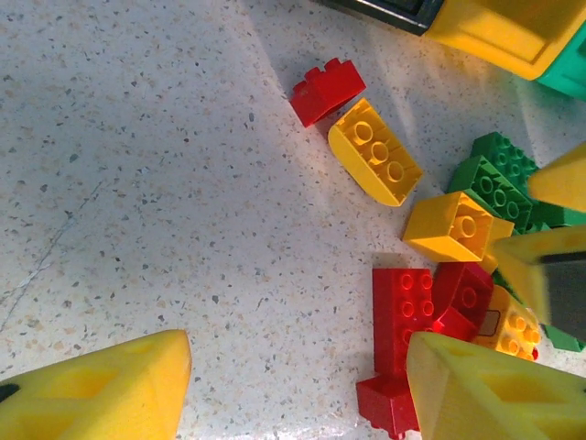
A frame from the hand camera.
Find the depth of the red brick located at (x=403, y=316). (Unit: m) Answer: 0.21m
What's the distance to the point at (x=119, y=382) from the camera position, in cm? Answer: 6cm
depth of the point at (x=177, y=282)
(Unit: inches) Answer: 7in
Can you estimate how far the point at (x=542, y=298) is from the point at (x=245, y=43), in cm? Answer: 21cm
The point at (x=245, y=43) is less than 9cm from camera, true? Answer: No
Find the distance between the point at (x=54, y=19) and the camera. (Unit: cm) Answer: 17cm
